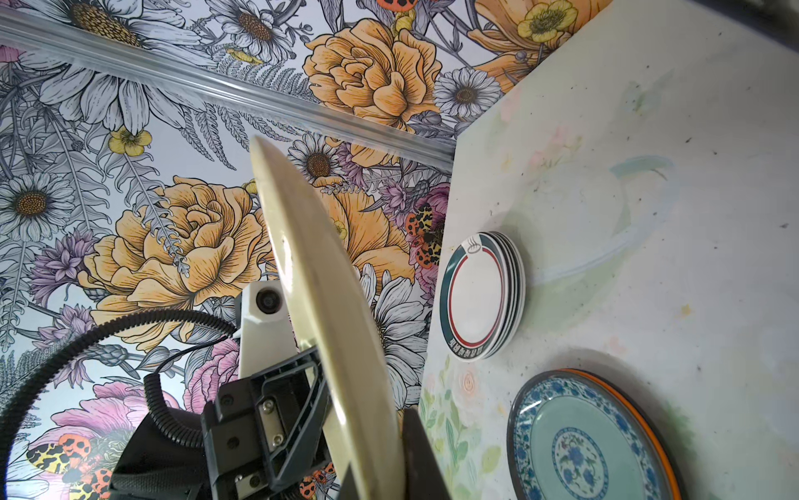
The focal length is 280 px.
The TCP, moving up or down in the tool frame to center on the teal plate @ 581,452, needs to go 168 millimeters down.
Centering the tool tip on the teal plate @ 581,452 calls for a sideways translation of 175 millimeters right.
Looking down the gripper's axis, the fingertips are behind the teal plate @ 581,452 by 92 millimeters.
